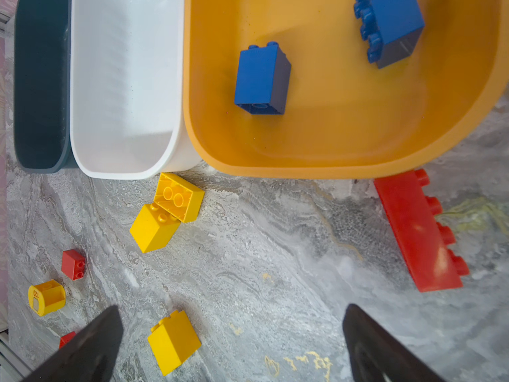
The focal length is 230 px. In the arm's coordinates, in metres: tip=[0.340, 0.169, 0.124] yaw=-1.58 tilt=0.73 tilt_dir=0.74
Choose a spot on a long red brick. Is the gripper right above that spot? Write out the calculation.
Long red brick: pixel (418, 233)
Where the gripper would land: (296, 258)
Error right in the image ≈ 0.077 m
Error up in the image ≈ 0.028 m
Image right, in the arm's axes = (cos(yaw), sin(yaw)) = (cos(-1.58), sin(-1.58)) = (-0.009, -1.000)
Image up, in the arm's axes = (-sin(yaw), cos(yaw)) = (1.000, -0.009)
Move = error right × image right + error up × image up = 0.077 × (-0.009, -1.000) + 0.028 × (1.000, -0.009) = (0.027, -0.077) m
New position = tip + move = (0.340, 0.169) + (0.027, -0.077) = (0.367, 0.092) m
Distance to move = √(0.027² + (-0.077)²) = 0.082 m
Lined up (within 0.02 m)? 0.082 ≥ 0.02, so no
